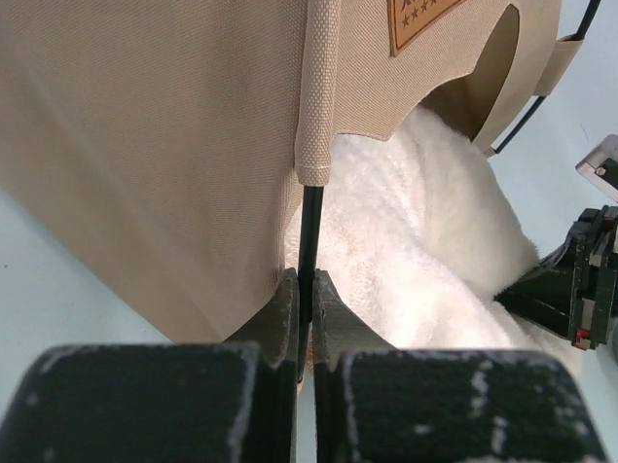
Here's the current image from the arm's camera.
<question>Locate a fabric sleeve and estimate the distance from the camera (m). (Use "missing" if it's out of view.)</question>
<answer>(317, 94), 0.11 m</answer>
<question>Where along the depth axis is the thin black pole at (309, 226), counting from the camera? No need to be exact. Reply in plain English. (Use "missing" if it's out of view.)</question>
<answer>It's about 0.12 m away.</answer>
<question>how much deeper in the frame is the point at (532, 262) than the point at (309, 73)
No need to be exact. Reply in plain English.</question>
<answer>Something like 0.23 m.</answer>
<question>What's the depth to the point at (153, 158)? No need to be exact. Reply in plain English.</question>
<answer>About 0.16 m from the camera.</answer>
